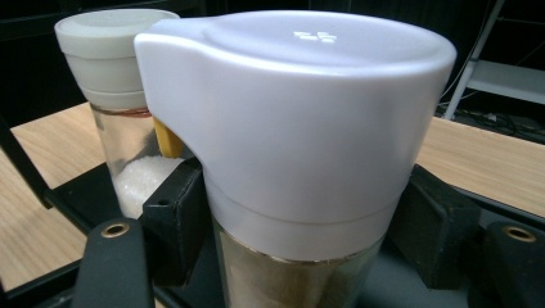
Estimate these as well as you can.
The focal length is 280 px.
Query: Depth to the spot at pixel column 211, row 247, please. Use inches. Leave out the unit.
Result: 7.4
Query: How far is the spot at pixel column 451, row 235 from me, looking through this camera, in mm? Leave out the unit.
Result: 64
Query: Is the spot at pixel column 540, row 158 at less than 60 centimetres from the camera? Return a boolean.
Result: True
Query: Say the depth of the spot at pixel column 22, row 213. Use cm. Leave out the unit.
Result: 22.4
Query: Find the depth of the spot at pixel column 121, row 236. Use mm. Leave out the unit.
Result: 62
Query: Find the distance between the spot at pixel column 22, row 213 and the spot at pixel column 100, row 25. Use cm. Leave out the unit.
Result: 19.1
